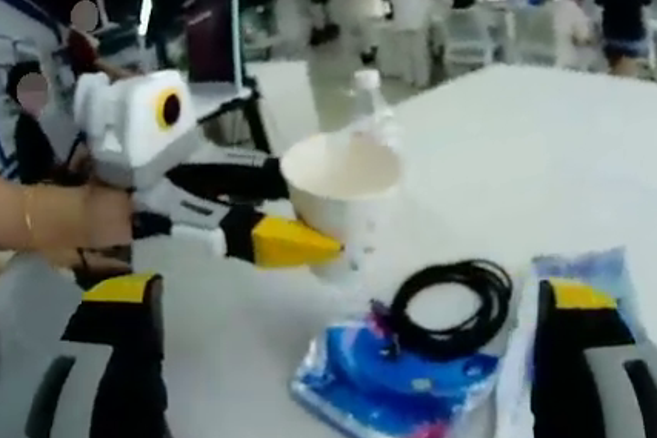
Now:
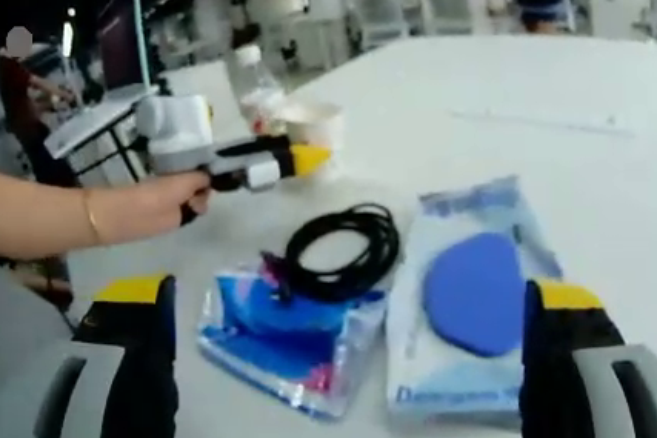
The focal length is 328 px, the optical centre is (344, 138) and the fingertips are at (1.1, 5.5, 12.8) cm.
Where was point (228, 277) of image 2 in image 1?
[338, 327]
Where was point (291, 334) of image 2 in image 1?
[404, 396]
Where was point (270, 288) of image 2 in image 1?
[378, 341]
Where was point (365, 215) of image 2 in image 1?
[479, 272]
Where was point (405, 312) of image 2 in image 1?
[513, 380]
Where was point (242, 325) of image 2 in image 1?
[345, 375]
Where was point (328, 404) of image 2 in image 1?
out of view
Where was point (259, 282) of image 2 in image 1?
[364, 330]
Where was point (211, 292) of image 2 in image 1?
[317, 340]
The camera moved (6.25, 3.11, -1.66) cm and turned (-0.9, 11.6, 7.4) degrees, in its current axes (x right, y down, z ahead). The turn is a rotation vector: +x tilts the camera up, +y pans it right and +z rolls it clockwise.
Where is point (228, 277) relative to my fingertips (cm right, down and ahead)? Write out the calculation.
Same point in image 1: (338, 327)
Lens distortion: too large to triangulate
Depth ≈ 23.3 cm
Right of the camera ≈ -9.3 cm
Down from the camera ≈ 11.1 cm
Offset = (right, down, depth) − fingertips = (-9.3, 11.1, 23.3) − (1.1, 5.5, 12.8) = (-10.4, 5.6, 10.5) cm
Between the fingers? no
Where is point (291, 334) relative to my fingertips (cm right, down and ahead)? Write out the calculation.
Same point in image 1: (404, 396)
Lens distortion: too large to triangulate
Depth ≈ 18.8 cm
Right of the camera ≈ -3.5 cm
Down from the camera ≈ 13.1 cm
Offset = (right, down, depth) − fingertips = (-3.5, 13.1, 18.8) − (1.1, 5.5, 12.8) = (-4.6, 7.6, 6.0) cm
Between the fingers? no
